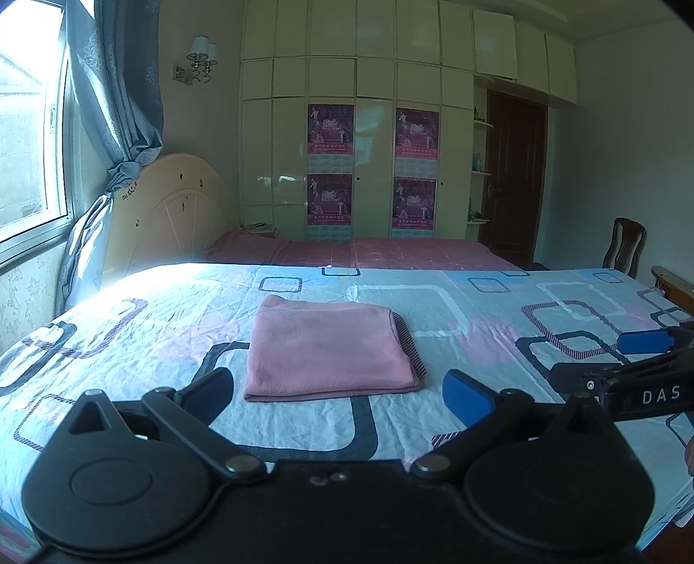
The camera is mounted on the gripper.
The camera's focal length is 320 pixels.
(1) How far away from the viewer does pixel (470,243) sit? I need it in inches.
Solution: 88.8
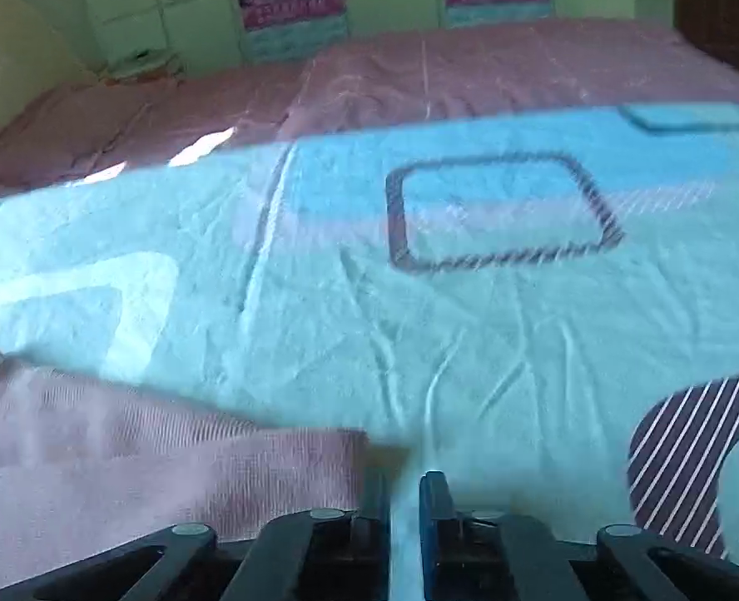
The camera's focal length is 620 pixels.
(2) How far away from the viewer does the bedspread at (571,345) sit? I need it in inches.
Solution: 8.5
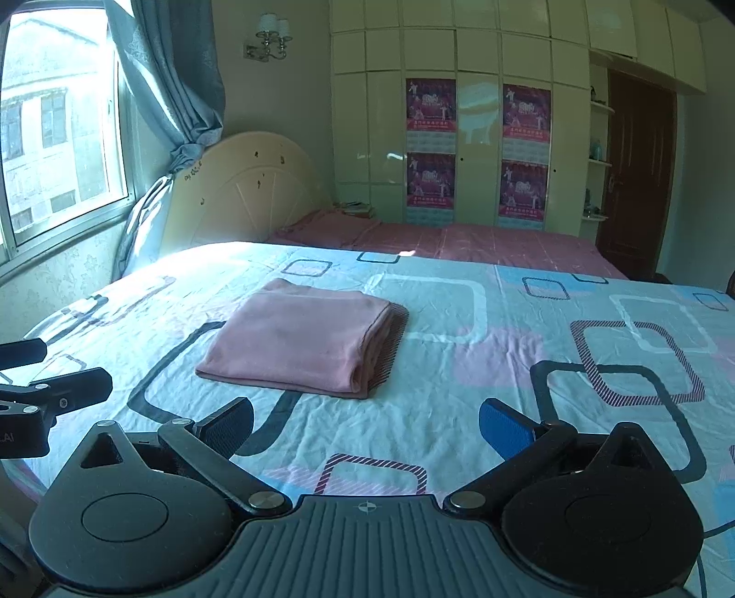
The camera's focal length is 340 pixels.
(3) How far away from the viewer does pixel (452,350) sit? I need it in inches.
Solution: 20.4
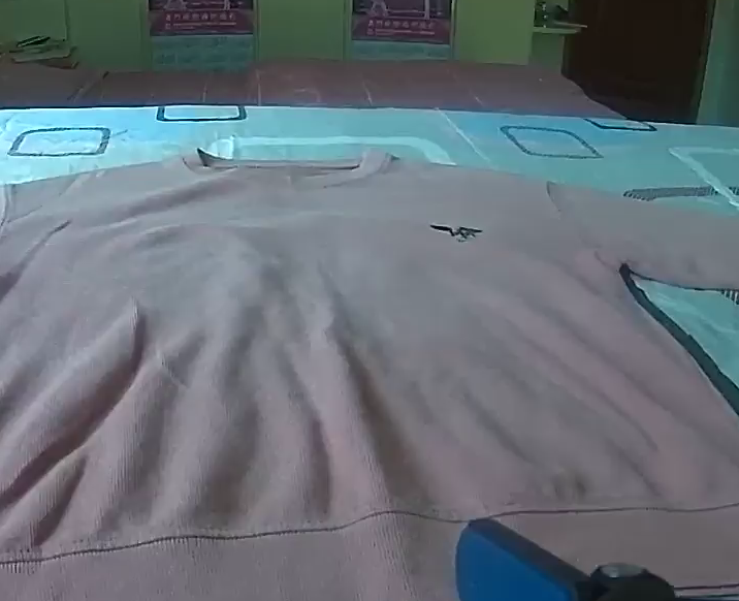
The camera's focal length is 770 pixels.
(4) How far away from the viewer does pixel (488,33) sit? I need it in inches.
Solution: 114.2
